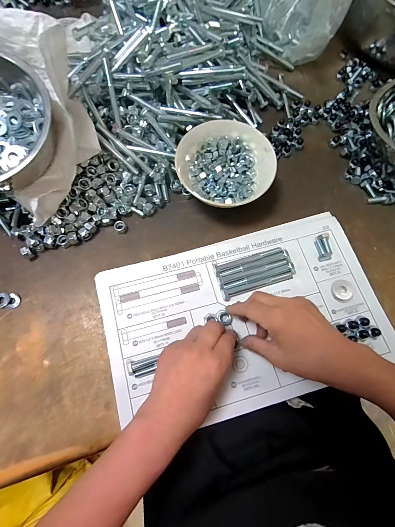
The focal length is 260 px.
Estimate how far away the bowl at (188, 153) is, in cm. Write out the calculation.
Edge pixels: (174, 162), (277, 162)
Actual size: about 16.1 cm
Apparent size = 277 - 174 = 103 px
Depth = focal length * actual size / apparent size = 260 * 16.1 / 103 = 40.6 cm
